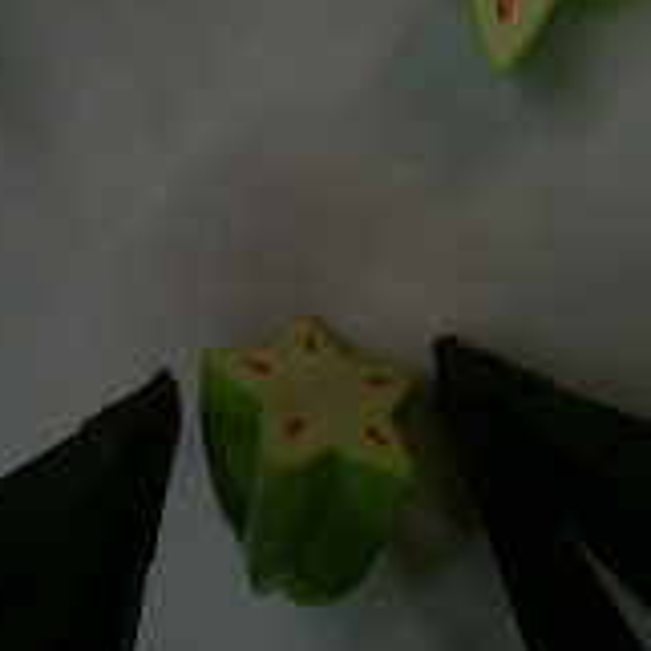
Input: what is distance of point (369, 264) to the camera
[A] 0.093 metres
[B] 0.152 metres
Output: B
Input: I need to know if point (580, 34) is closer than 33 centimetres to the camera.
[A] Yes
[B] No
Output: A
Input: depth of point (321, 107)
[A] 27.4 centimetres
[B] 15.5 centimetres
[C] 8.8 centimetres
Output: B
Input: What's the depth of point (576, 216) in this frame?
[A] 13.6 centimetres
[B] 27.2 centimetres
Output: A
